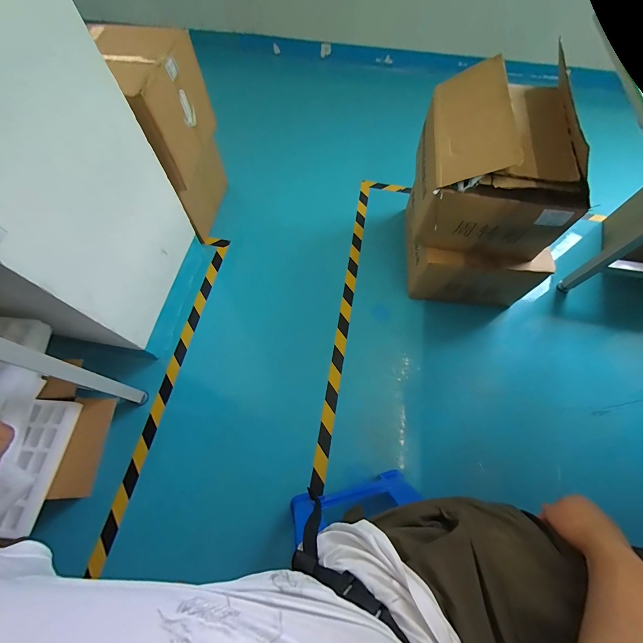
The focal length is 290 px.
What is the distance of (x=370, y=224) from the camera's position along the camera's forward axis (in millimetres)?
1416

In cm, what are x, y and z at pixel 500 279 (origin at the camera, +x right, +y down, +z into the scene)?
(65.8, -15.5, 106.2)

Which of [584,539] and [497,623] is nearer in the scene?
[497,623]

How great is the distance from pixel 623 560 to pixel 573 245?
1.746 metres

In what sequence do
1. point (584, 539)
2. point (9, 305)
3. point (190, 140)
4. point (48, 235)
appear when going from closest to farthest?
point (584, 539) → point (48, 235) → point (9, 305) → point (190, 140)

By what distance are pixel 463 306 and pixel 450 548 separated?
3.387ft

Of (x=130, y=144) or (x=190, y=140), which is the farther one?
(x=190, y=140)

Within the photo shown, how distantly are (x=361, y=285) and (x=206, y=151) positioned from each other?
84.6 centimetres

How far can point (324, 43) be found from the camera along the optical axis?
6.209 ft

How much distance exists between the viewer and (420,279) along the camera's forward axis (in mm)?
1098

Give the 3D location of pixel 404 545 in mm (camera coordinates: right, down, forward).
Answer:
(107, 290, 373)

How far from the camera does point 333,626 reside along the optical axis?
0.265 m

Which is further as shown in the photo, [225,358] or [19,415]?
[225,358]

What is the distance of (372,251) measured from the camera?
1.355 metres

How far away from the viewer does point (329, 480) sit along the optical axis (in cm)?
93.7

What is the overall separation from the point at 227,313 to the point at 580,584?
1.179m

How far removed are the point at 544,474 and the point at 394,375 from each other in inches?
21.07

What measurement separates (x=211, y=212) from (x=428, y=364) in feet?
3.884

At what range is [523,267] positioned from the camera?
1018 millimetres

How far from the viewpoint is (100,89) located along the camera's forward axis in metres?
0.637

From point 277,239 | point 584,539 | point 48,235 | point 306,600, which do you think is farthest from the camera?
point 277,239

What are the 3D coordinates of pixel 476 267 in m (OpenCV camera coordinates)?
(0.553, -0.191, 1.031)

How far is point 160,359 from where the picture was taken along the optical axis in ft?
3.565
